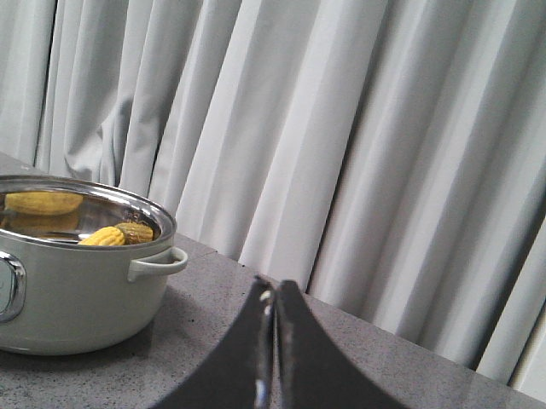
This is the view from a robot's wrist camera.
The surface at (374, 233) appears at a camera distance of 740 mm.
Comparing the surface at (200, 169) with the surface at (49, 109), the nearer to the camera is the surface at (200, 169).
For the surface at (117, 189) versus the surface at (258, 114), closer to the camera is the surface at (117, 189).
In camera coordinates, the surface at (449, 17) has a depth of 660 mm.
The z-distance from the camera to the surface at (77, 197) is 586 mm.
